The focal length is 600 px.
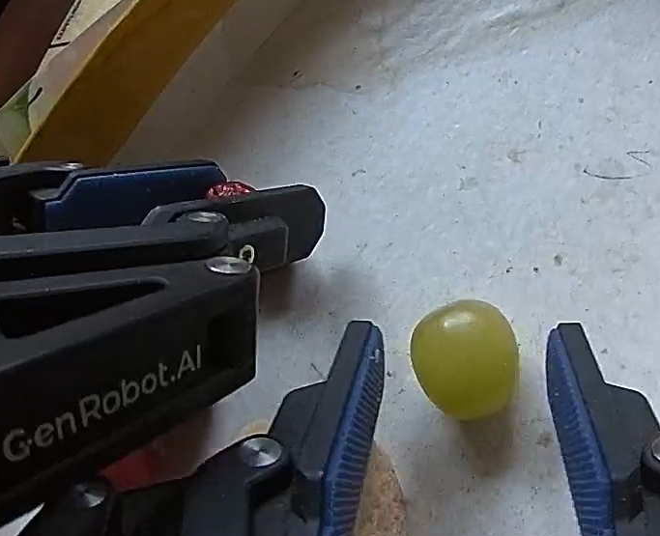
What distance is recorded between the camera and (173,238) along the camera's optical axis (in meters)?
0.096

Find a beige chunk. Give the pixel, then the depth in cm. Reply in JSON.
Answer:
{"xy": [373, 526], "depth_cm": 11.6}

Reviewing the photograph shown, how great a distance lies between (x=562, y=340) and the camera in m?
0.106

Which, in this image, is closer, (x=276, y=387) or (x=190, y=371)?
(x=190, y=371)

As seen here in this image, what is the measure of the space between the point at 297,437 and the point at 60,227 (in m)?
0.082

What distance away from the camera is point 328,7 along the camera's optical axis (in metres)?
0.194

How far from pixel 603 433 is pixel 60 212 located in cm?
12.4

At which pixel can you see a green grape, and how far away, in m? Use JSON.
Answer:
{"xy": [467, 357], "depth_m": 0.120}

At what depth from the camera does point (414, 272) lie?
153 millimetres

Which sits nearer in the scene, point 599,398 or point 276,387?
point 599,398

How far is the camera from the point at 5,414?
5.3cm

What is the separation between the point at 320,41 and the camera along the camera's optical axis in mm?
190

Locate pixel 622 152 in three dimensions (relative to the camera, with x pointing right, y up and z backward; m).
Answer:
(0.076, 0.030, -0.140)

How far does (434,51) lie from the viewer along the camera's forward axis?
173 mm

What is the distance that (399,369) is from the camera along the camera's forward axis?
146mm

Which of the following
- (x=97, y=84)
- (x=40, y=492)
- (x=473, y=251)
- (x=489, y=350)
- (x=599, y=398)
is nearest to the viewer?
(x=40, y=492)

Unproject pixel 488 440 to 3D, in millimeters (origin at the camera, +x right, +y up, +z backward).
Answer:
(35, -41, -132)

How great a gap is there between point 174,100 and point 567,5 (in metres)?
0.131

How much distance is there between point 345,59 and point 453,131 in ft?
0.156
